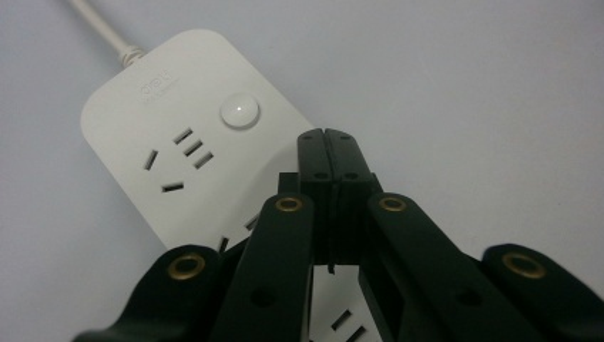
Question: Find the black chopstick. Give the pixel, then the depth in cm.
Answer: no black chopstick in view

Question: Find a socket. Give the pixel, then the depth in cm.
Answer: (175, 154), 11.2 centimetres

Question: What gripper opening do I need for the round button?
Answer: around 1.5 centimetres

